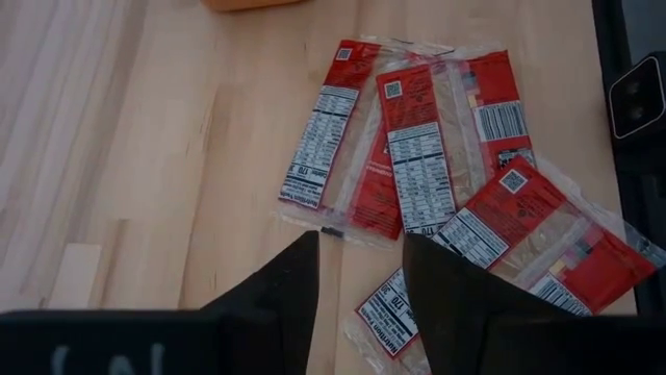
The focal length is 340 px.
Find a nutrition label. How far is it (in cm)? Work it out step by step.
Pixel: (302, 191)
Edges: (298, 202), (339, 88)
Apparent size = √((339 - 298)² + (202 - 88)²) = 121 px
True size ≈ 10.6 cm
Depth = focal length × true size / apparent size = 340 × 10.6 / 121 = 29.8 cm
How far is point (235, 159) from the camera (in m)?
0.303
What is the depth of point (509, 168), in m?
0.229
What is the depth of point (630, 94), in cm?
22.7
